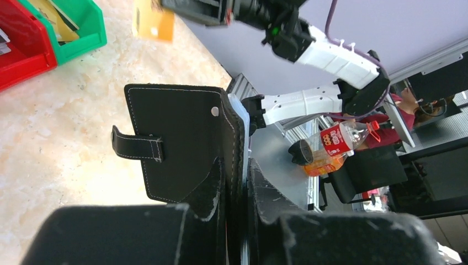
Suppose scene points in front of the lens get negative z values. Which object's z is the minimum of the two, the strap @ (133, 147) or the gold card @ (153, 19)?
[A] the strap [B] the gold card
B
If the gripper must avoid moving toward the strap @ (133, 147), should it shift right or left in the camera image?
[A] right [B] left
A
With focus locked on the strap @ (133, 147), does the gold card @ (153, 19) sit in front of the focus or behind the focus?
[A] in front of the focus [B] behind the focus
B
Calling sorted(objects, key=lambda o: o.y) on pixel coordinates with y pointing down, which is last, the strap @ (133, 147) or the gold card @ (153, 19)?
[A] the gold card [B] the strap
B
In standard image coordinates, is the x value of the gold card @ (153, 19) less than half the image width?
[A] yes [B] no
A
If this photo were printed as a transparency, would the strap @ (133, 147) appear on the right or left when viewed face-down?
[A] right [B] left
A
